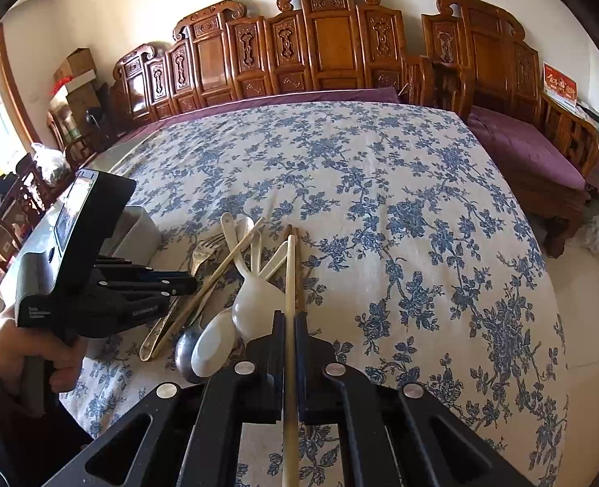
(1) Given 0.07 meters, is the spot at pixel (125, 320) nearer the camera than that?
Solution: Nope.
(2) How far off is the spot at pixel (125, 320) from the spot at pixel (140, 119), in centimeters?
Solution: 196.3
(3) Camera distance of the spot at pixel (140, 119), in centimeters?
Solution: 143.4
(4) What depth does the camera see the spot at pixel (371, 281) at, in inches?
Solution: 8.8
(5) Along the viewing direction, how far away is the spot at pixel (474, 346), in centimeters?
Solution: 16.2
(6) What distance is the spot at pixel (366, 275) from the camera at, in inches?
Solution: 9.0
